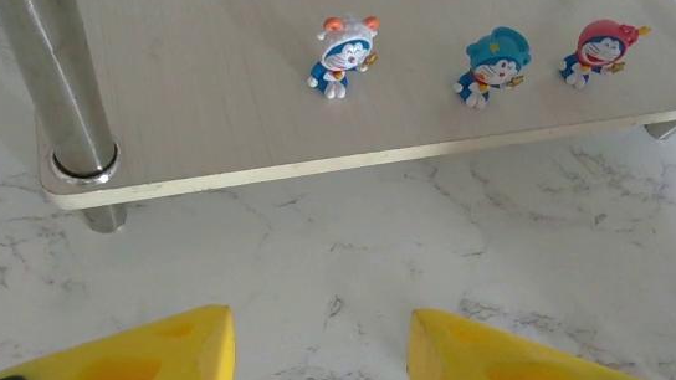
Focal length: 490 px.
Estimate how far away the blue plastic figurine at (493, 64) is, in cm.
26.5
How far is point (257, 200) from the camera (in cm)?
30.7
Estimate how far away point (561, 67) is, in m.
0.332
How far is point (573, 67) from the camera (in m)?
0.329
